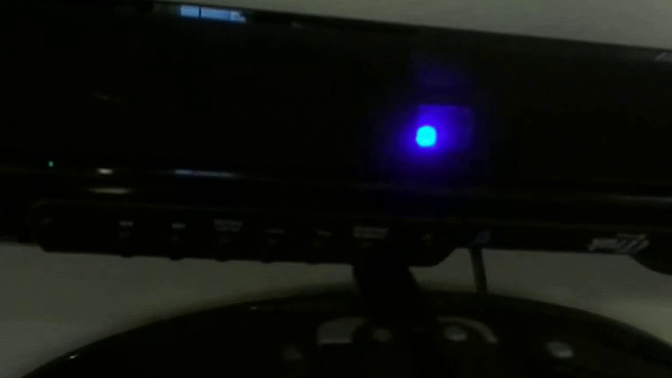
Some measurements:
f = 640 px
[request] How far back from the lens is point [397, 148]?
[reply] About 17.8cm from the camera.
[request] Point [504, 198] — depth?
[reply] Approximately 18.3cm.
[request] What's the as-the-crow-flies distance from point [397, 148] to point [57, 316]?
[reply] 17.7cm or so.
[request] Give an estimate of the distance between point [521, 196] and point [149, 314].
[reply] It comes to 17.1cm.
